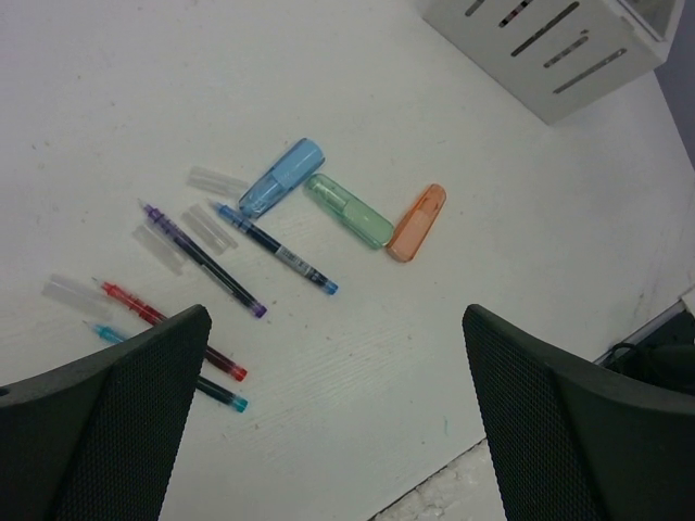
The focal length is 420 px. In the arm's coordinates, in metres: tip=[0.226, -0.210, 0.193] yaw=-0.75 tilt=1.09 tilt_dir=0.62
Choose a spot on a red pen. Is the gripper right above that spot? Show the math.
Red pen: pixel (143, 309)
Going straight down, the gripper lands at: (248, 345)
Offset right in the picture ~ -0.073 m
Offset up in the picture ~ 0.023 m
Picture right, in the arm's axes = (cos(yaw), sin(yaw)) = (cos(-0.75), sin(-0.75)) = (0.732, -0.682)
Picture up, in the arm's axes = (-sin(yaw), cos(yaw)) = (0.682, 0.732)
Move = offset right * picture right + offset up * picture up = -0.073 * (0.732, -0.682) + 0.023 * (0.682, 0.732) = (-0.038, 0.067) m
New position = tip + move = (0.226, -0.210) + (-0.038, 0.067) = (0.188, -0.143) m
Distance to move = sqrt((-0.038)**2 + 0.067**2) = 0.077 m
Lined up (within 0.02 m)? 0.077 >= 0.02, so no
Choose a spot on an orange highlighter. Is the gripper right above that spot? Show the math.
Orange highlighter: pixel (414, 227)
Going straight down, the gripper lands at: (248, 345)
Offset right in the picture ~ 0.137 m
Offset up in the picture ~ 0.104 m
Picture right, in the arm's axes = (cos(yaw), sin(yaw)) = (cos(-0.75), sin(-0.75)) = (0.732, -0.682)
Picture up, in the arm's axes = (-sin(yaw), cos(yaw)) = (0.682, 0.732)
Move = offset right * picture right + offset up * picture up = 0.137 * (0.732, -0.682) + 0.104 * (0.682, 0.732) = (0.171, -0.017) m
New position = tip + move = (0.226, -0.210) + (0.171, -0.017) = (0.397, -0.227) m
Distance to move = sqrt(0.171**2 + (-0.017)**2) = 0.172 m
Lined up (within 0.02 m)? 0.172 >= 0.02, so no
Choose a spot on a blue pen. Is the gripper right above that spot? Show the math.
Blue pen: pixel (225, 212)
Going straight down, the gripper lands at: (248, 345)
Offset right in the picture ~ -0.024 m
Offset up in the picture ~ 0.099 m
Picture right, in the arm's axes = (cos(yaw), sin(yaw)) = (cos(-0.75), sin(-0.75)) = (0.732, -0.682)
Picture up, in the arm's axes = (-sin(yaw), cos(yaw)) = (0.682, 0.732)
Move = offset right * picture right + offset up * picture up = -0.024 * (0.732, -0.682) + 0.099 * (0.682, 0.732) = (0.050, 0.089) m
New position = tip + move = (0.226, -0.210) + (0.050, 0.089) = (0.276, -0.121) m
Distance to move = sqrt(0.050**2 + 0.089**2) = 0.102 m
Lined up (within 0.02 m)? 0.102 >= 0.02, so no
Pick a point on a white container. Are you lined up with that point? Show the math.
White container: pixel (558, 53)
Going straight down, the gripper lands at: (248, 345)
Offset right in the picture ~ 0.264 m
Offset up in the picture ~ 0.275 m
Picture right, in the arm's axes = (cos(yaw), sin(yaw)) = (cos(-0.75), sin(-0.75)) = (0.732, -0.682)
Picture up, in the arm's axes = (-sin(yaw), cos(yaw)) = (0.682, 0.732)
Move = offset right * picture right + offset up * picture up = 0.264 * (0.732, -0.682) + 0.275 * (0.682, 0.732) = (0.381, 0.021) m
New position = tip + move = (0.226, -0.210) + (0.381, 0.021) = (0.607, -0.189) m
Distance to move = sqrt(0.381**2 + 0.021**2) = 0.382 m
Lined up (within 0.02 m)? 0.382 >= 0.02, so no
